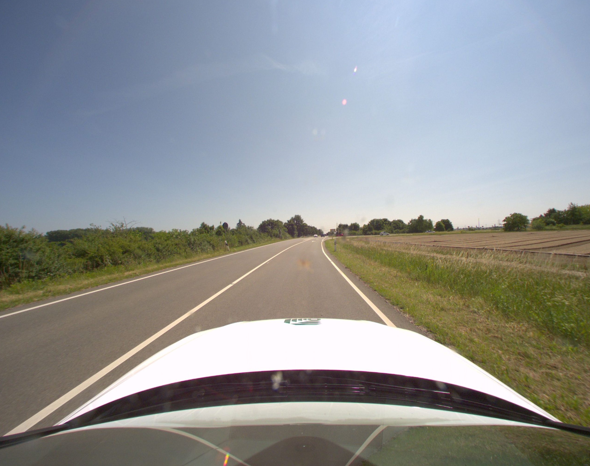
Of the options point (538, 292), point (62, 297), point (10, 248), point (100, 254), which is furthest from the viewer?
point (100, 254)

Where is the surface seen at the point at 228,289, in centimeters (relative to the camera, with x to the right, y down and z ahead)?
(-186, 156, 631)

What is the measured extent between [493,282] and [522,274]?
0.54 m

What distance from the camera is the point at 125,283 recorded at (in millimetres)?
7361

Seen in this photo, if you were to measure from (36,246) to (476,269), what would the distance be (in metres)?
14.7

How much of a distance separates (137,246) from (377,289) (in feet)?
43.5

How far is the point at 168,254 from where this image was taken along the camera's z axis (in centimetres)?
1517

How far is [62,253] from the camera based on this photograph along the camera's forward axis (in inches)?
372

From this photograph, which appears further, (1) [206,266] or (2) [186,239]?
(2) [186,239]

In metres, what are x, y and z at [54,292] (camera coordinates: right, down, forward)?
(-6.61, 1.62, 6.34)

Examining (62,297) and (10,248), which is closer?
(62,297)

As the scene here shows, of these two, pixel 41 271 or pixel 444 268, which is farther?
pixel 41 271

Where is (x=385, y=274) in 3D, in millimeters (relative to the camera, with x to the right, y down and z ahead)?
(3410, 1536, 8362)

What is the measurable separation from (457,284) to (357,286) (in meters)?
2.52

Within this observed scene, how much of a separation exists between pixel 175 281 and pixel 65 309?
9.58 feet

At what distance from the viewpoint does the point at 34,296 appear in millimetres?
5934

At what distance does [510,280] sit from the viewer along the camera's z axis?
16.9 feet

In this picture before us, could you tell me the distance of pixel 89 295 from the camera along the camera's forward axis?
5.85m

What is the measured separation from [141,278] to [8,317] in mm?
3757

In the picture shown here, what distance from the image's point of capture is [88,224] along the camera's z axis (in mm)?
24329

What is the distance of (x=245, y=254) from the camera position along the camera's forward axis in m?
17.3

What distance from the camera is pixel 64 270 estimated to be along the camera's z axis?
9338 mm

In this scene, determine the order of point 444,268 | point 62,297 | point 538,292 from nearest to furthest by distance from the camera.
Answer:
point 538,292
point 62,297
point 444,268
